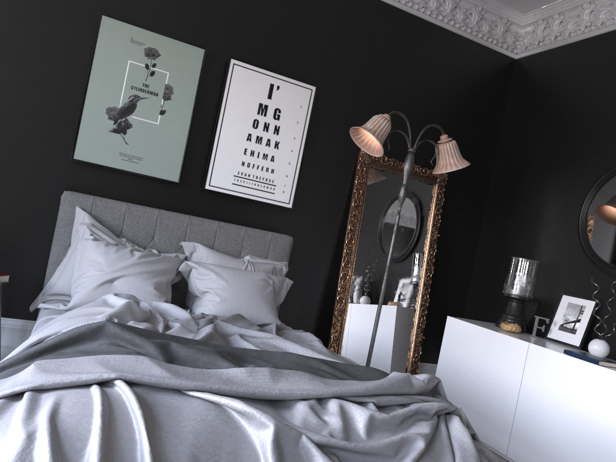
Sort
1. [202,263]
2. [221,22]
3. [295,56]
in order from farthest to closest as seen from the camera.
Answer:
[295,56] > [221,22] > [202,263]

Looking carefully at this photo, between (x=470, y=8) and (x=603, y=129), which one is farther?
(x=470, y=8)

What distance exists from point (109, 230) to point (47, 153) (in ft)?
2.30

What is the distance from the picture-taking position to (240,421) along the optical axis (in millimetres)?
1837

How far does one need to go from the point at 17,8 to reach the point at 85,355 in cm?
287

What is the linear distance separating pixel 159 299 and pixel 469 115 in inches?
139

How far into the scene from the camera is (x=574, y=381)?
348 centimetres

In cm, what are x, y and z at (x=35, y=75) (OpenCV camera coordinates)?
(-191, -116, 373)

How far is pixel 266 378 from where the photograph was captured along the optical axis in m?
2.16

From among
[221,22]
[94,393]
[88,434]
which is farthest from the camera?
[221,22]

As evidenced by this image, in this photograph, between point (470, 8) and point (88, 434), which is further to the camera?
point (470, 8)

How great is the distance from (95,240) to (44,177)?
2.31ft

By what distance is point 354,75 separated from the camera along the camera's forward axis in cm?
472

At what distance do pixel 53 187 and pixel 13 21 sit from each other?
1.14 m

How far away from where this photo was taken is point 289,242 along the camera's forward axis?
444 cm

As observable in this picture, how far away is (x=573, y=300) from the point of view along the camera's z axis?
4308 millimetres

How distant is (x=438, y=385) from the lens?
2.61 m

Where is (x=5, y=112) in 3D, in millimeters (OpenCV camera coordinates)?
(-2084, -893, 3677)

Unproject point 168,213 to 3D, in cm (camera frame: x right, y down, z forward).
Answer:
(-106, -21, 403)

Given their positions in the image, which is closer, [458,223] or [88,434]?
[88,434]

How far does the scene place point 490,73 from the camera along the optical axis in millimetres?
5331

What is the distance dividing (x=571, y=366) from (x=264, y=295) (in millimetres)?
2111

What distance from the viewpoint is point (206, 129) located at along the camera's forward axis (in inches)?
167
